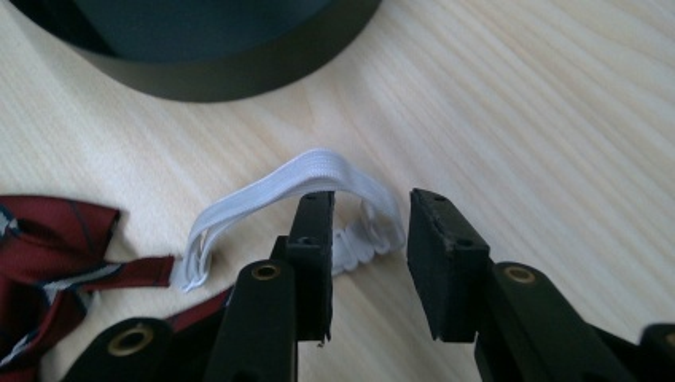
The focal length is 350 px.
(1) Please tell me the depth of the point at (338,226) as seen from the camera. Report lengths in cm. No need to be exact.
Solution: around 12cm
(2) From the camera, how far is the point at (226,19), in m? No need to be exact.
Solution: around 0.14m
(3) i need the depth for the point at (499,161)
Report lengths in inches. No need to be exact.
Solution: around 5in
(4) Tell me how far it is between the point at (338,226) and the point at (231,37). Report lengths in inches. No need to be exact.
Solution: around 3in
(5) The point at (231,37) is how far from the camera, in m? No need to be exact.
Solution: around 0.14m
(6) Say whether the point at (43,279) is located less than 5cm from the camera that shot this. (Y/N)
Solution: N
